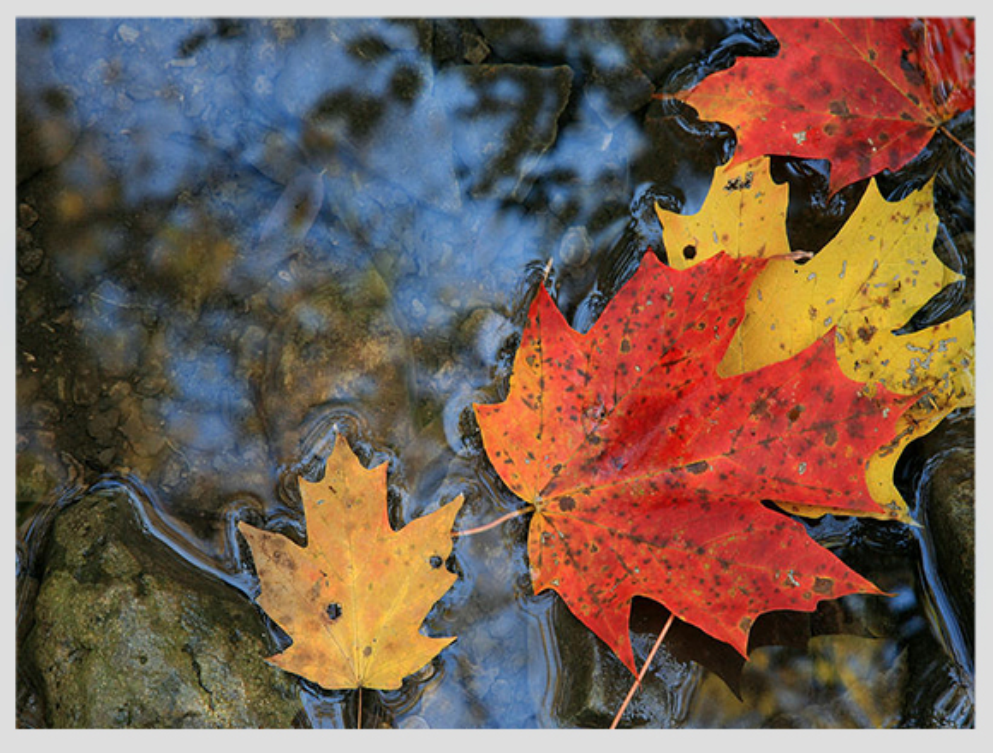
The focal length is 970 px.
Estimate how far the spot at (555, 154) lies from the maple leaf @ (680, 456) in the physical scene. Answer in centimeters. 9.8 centimeters.
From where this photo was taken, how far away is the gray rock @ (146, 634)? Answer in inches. 10.8 inches.
